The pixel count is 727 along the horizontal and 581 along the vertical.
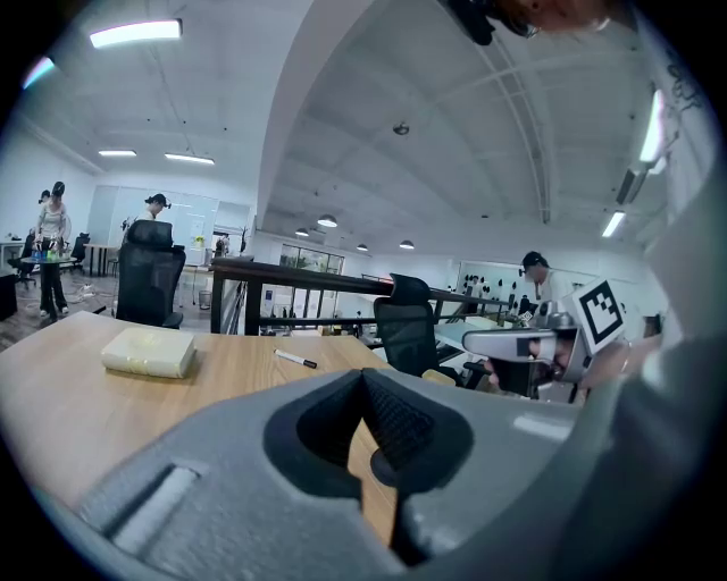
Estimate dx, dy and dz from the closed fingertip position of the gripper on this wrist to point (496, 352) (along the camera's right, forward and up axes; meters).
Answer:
(0.125, 0.028, -0.012)

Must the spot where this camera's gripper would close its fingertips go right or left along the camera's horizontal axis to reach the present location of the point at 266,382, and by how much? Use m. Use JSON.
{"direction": "left", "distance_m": 0.239}

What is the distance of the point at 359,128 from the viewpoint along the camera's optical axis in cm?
223.0

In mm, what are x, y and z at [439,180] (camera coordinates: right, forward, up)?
(1695, 3269, 2363)

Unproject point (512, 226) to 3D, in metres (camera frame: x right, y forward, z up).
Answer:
(4.296, 3.814, 1.732)

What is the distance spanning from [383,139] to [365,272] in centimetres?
494.9

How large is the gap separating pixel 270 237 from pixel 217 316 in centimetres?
590.7

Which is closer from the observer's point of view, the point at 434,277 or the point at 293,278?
the point at 293,278

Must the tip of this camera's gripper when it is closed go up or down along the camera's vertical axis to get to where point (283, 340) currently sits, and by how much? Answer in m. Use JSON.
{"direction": "down", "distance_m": 0.146}

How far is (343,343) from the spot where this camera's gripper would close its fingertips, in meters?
0.600

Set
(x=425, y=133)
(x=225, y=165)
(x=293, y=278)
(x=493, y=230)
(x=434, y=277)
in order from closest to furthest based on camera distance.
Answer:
(x=293, y=278), (x=425, y=133), (x=225, y=165), (x=493, y=230), (x=434, y=277)

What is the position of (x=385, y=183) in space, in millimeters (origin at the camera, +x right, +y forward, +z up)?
(540, 3700, 2478)

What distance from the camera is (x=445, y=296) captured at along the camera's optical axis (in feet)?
4.753

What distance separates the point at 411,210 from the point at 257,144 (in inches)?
167.71

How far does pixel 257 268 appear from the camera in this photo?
1.969 ft

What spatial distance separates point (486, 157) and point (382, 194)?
261.6 centimetres

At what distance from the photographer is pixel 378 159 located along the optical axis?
9.643 feet

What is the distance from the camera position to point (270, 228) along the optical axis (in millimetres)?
5403

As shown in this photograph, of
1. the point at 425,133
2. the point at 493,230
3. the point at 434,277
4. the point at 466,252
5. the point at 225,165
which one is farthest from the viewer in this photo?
the point at 434,277

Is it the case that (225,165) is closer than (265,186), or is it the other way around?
(265,186)

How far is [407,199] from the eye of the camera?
423.0 centimetres

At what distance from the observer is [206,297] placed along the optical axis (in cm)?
226.0

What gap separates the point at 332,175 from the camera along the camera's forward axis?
11.736 ft

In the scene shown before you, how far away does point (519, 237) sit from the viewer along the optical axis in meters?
3.765

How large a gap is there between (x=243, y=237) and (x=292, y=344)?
14.142ft

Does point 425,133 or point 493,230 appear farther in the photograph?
point 493,230

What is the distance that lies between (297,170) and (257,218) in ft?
5.695
